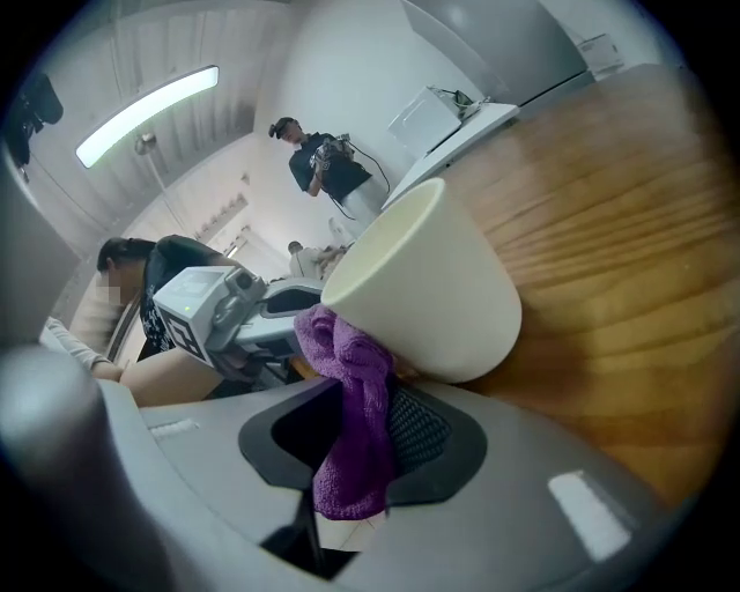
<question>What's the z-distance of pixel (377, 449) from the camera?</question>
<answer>Seen from the camera, pixel (377, 449) lies at a depth of 3.1 inches.</answer>
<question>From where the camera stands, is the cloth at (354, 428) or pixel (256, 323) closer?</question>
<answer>Looking at the cloth at (354, 428) and pixel (256, 323), the camera sits closer to the cloth at (354, 428).</answer>
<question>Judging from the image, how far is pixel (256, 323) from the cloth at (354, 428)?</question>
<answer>A straight line from pixel (256, 323) to the cloth at (354, 428) would be 4.7 inches long.</answer>
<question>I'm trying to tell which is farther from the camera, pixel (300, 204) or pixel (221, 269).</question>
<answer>In this photo, of pixel (300, 204) and pixel (221, 269), the more distant one is pixel (300, 204).</answer>
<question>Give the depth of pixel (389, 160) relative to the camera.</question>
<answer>By my estimate, pixel (389, 160) is 57.5 inches from the camera.</answer>
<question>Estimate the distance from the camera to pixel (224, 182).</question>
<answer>Pixel (224, 182) has a depth from the camera of 81.1 inches.</answer>
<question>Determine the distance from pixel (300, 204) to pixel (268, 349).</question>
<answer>The 3D distance between pixel (300, 204) and pixel (268, 349) comes to 113.1 inches.</answer>
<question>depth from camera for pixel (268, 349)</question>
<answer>The scene depth at pixel (268, 349) is 5.6 inches.</answer>
